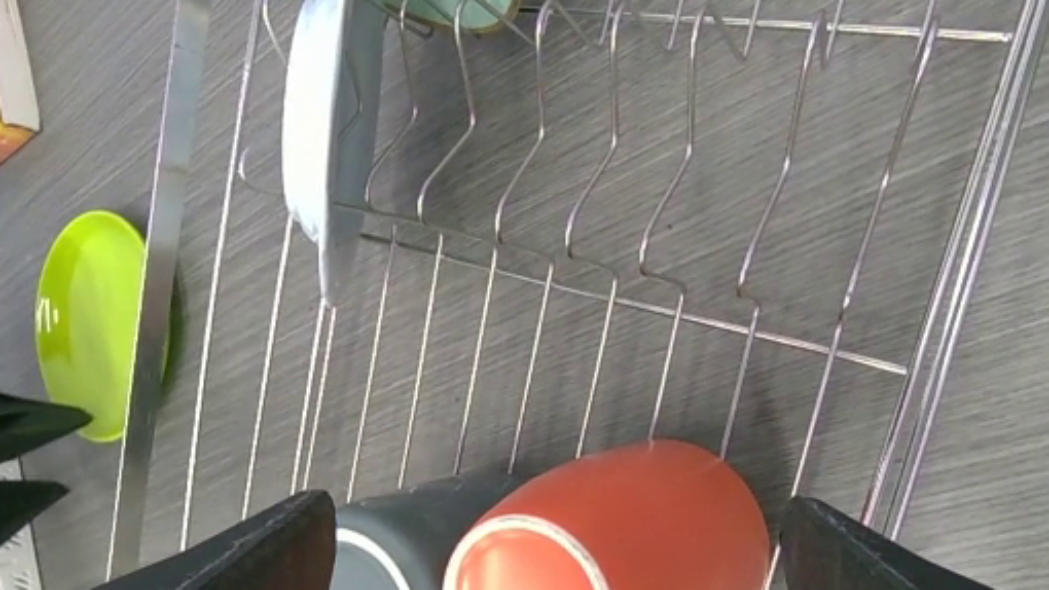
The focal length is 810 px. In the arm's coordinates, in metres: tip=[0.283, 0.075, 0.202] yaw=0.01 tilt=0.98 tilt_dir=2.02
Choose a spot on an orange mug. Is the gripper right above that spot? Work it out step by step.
Orange mug: pixel (628, 558)
Where the gripper would land: (823, 451)
Offset right in the picture ≈ -0.022 m
Offset up in the picture ≈ -0.024 m
Picture right, in the arm's axes = (cos(yaw), sin(yaw)) = (cos(0.01), sin(0.01)) = (1.000, 0.010)
Picture up, in the arm's axes = (-sin(yaw), cos(yaw)) = (-0.010, 1.000)
Move = offset right * picture right + offset up * picture up = -0.022 * (1.000, 0.010) + (-0.024) * (-0.010, 1.000) = (-0.022, -0.024) m
Target = tip + move = (0.283, 0.075) + (-0.022, -0.024) = (0.261, 0.051) m
Distance to move = sqrt((-0.022)^2 + (-0.024)^2) = 0.033 m
Lined up (within 0.02 m)? 0.033 >= 0.02, so no
